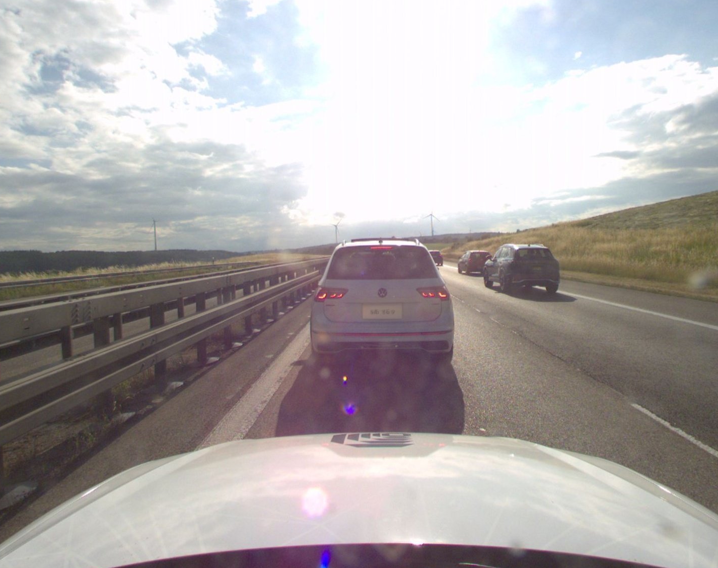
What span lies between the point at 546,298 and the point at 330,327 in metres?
11.2

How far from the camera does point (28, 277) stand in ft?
77.5

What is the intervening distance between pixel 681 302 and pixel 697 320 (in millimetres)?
3762

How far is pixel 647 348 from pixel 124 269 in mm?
33528

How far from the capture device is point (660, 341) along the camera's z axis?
7671 mm

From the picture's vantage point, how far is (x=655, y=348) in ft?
23.8

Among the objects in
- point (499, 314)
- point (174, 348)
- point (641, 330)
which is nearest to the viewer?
point (174, 348)

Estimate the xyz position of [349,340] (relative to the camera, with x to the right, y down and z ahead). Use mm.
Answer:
(-115, 654, 5895)

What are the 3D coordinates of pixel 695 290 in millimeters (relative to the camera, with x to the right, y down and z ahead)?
(11677, 200, 16883)

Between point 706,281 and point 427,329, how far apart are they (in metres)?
17.5

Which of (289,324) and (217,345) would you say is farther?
(289,324)

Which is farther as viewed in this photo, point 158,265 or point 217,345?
point 158,265

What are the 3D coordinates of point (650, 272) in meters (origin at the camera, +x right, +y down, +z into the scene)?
(13.34, -0.55, 22.23)

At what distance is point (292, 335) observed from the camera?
8936 millimetres

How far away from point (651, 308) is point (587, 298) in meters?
2.40

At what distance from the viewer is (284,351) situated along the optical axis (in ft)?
24.7

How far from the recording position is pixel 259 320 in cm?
1182

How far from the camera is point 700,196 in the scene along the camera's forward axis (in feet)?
252

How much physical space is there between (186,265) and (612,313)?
38267 mm

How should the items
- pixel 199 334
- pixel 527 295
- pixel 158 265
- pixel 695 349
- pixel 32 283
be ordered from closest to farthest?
1. pixel 199 334
2. pixel 695 349
3. pixel 527 295
4. pixel 32 283
5. pixel 158 265

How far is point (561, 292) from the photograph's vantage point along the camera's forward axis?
660 inches

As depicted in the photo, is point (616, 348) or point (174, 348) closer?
point (174, 348)

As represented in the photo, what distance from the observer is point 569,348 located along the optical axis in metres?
7.29
